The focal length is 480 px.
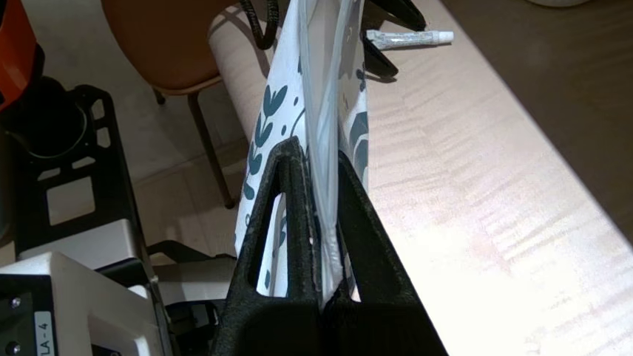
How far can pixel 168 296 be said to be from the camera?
87.1cm

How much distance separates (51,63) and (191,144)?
61.2 centimetres

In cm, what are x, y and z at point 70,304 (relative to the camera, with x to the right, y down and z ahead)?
(-17.3, 9.0, 32.2)

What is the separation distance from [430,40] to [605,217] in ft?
0.640

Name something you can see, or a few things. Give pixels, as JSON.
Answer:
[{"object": "printed bag", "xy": [322, 49]}]

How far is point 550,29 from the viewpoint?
437 millimetres

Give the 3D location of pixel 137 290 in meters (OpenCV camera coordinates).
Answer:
(-0.205, 0.129, 0.529)

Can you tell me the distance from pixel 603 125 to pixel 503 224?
11.8cm

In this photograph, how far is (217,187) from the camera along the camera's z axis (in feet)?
4.068

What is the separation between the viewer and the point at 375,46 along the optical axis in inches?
16.28

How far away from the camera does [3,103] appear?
0.471 metres

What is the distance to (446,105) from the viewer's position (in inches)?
16.21

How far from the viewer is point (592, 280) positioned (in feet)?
1.136

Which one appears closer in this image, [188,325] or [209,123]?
[188,325]

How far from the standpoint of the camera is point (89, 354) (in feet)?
1.066

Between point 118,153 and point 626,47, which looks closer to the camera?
point 626,47

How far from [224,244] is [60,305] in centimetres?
88.8
